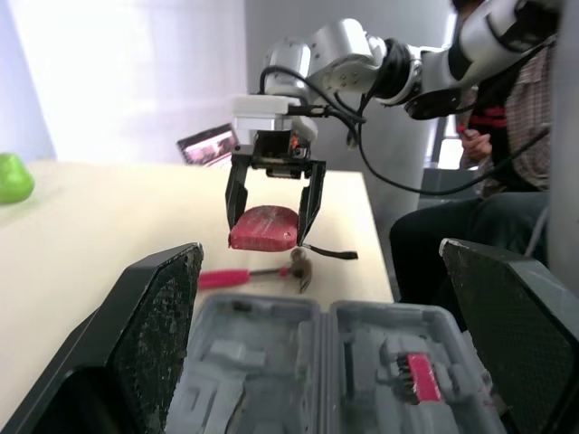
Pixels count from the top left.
Estimate the camera's range to the spot at pixel column 362, row 393. Answer in m. Return JSON.
Answer: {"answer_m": 0.261}
Judging from the image, how far is the spot at pixel column 327, row 378 from the spot at pixel column 398, row 66 in m? Return JSON.
Answer: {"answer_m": 0.328}
Find which of the spot at pixel column 424, row 325 and the spot at pixel column 448, row 369 lies farther from the camera. Return JSON.
Answer: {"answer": "spot at pixel column 424, row 325"}
